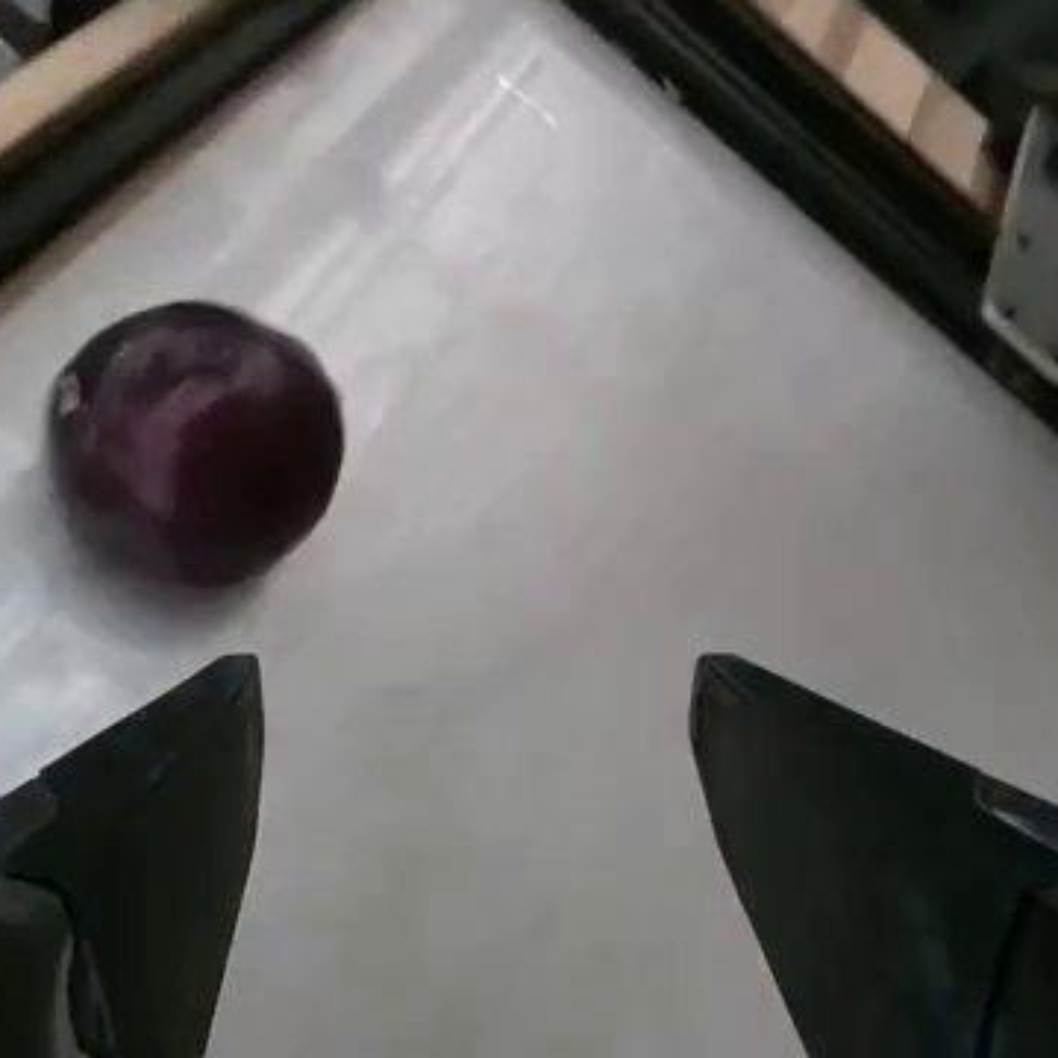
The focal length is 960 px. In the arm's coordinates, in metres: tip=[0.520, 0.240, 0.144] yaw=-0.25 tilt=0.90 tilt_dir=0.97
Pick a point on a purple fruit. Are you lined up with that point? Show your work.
Purple fruit: pixel (195, 412)
Going straight down, the gripper lands at: (204, 869)
Offset right in the picture ~ -0.024 m
Offset up in the picture ~ 0.085 m
Picture right, in the arm's axes = (cos(yaw), sin(yaw)) = (cos(-0.25), sin(-0.25)) = (0.969, -0.247)
Picture up, in the arm's axes = (-sin(yaw), cos(yaw)) = (0.247, 0.969)
Move = offset right * picture right + offset up * picture up = -0.024 * (0.969, -0.247) + 0.085 * (0.247, 0.969) = (-0.002, 0.088) m
New position = tip + move = (0.520, 0.240) + (-0.002, 0.088) = (0.518, 0.328) m
Distance to move = sqrt((-0.002)**2 + 0.088**2) = 0.088 m
Lined up (within 0.02 m)? 0.088 >= 0.02, so no
